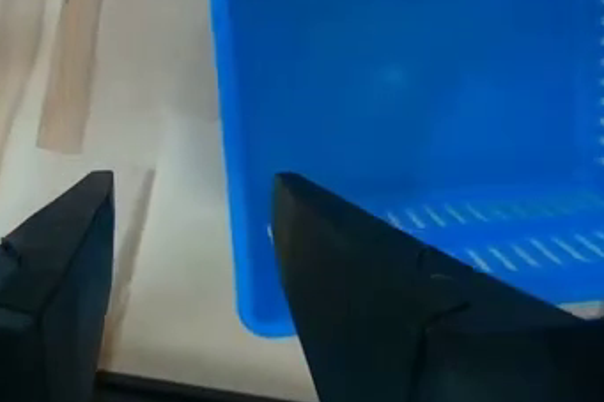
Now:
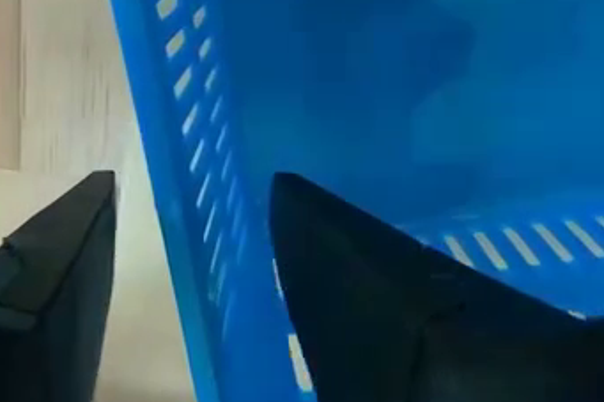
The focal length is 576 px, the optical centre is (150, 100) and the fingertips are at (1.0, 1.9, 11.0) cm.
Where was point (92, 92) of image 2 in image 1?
[142, 96]
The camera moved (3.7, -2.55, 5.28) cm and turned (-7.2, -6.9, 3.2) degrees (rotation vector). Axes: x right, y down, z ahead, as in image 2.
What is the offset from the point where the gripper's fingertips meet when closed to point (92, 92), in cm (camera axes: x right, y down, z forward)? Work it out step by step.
In image 1: (142, 96)
Lens distortion: small
Without the rotation = (142, 96) rotated by (7.2, 6.9, -3.2) degrees = (210, 21)
Disparity in x = 210 - 92 = 118 px
Pixels from centre = 210 - 150 = 60 px
Depth = (focal length × move right - pixels from centre × move ahead) / disparity = (576 × 3.7 - 60 × 5.28) / 118 = (2131.2 - 316.8) / 118 = 1814.4 / 118 = 15.4 cm
Right of the camera = (x - centre x) × depth / focal length = (92 - 150) × 15.4 / 576 = -1.6 cm
Down from the camera = (y - centre y) × depth / focal length = (92 - 100) × 15.4 / 576 = -0.2 cm
Offset = (right, down, depth) - fingertips = (-1.6, -0.2, 15.4) - (1.0, 1.9, 11.0) = (-2.6, -2.1, 4.4) cm
Between the fingers? no
